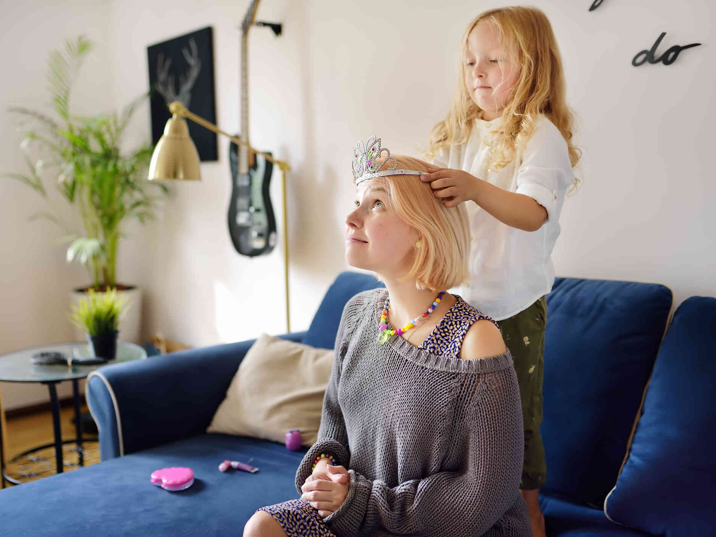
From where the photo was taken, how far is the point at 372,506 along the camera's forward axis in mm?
1050

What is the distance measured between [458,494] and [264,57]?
2220mm

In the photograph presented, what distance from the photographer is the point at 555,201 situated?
1.21m

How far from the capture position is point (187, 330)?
3.32 m

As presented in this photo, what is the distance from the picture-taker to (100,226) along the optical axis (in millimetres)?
3643

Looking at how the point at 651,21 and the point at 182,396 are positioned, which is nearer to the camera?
the point at 651,21

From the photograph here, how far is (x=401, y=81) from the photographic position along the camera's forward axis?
7.26 ft

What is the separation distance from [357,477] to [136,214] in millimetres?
2554

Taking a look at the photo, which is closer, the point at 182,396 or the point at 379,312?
the point at 379,312

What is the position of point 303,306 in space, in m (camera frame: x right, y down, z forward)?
(-0.24, 0.17, 2.71)

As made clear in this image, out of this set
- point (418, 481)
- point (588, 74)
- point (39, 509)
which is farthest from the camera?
point (588, 74)

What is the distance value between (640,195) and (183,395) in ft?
4.87

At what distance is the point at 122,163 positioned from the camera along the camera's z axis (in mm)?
3150

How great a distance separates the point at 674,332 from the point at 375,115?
1308 millimetres

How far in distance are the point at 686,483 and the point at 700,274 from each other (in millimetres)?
563

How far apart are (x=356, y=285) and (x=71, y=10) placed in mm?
2485

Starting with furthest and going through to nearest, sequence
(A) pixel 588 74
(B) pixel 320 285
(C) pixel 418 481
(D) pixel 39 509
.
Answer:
(B) pixel 320 285 > (A) pixel 588 74 > (D) pixel 39 509 > (C) pixel 418 481

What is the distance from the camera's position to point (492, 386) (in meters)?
1.02

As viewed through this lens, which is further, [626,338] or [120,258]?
[120,258]

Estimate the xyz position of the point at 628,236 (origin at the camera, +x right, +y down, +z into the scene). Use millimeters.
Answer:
(746, -90, 1721)

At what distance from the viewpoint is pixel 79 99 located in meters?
3.42

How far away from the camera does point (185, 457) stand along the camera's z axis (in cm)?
177

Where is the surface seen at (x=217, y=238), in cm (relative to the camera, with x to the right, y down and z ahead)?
(-70, -15, 306)
